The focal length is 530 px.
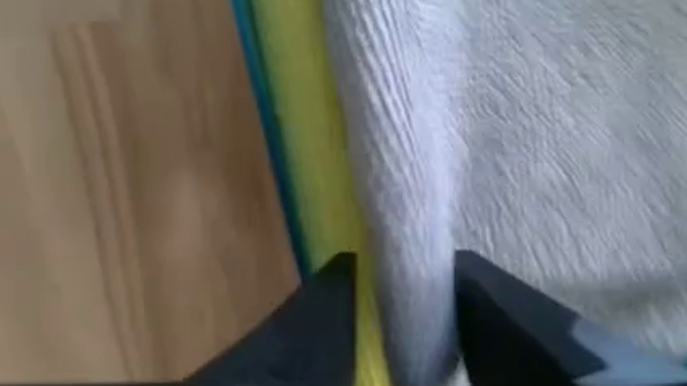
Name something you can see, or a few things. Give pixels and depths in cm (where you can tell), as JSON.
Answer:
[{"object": "folded yellow microfiber towel", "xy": [296, 86]}, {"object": "grey microfiber towel", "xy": [594, 100], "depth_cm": 17.0}]

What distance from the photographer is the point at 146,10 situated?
154 mm

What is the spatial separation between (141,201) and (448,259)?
0.107 m

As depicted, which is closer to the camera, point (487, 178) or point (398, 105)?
point (398, 105)

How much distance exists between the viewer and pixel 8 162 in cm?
15.6

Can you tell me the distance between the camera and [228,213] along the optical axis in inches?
6.69

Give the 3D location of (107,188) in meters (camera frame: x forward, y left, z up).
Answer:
(0.162, 0.073, 0.002)

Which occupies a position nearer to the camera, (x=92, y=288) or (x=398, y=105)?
(x=398, y=105)

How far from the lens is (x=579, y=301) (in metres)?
0.172

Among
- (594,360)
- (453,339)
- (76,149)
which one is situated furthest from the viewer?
(76,149)

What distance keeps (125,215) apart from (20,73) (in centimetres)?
5.1

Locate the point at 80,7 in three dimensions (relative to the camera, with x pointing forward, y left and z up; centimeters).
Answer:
(15.1, 7.6, 5.4)

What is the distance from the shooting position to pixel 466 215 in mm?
163

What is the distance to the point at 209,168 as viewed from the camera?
16.6cm

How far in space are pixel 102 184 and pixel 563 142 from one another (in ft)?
0.479

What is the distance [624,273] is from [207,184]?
142 mm

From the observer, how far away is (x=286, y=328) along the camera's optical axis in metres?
0.071

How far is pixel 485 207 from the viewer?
165 mm
